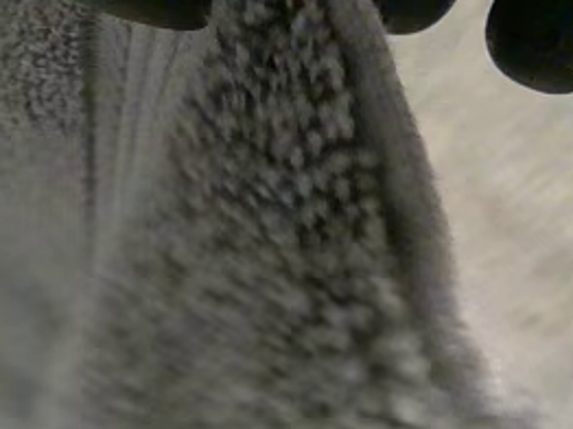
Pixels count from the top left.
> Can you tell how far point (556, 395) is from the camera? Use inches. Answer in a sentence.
Relative to the camera, point (556, 395) sits at a depth of 30.1 inches.
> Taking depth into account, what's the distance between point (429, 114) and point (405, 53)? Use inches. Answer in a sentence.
distance from point (429, 114) to point (405, 53) is roughly 2.2 inches
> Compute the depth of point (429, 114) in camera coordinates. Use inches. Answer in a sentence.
The camera depth at point (429, 114) is 29.3 inches.
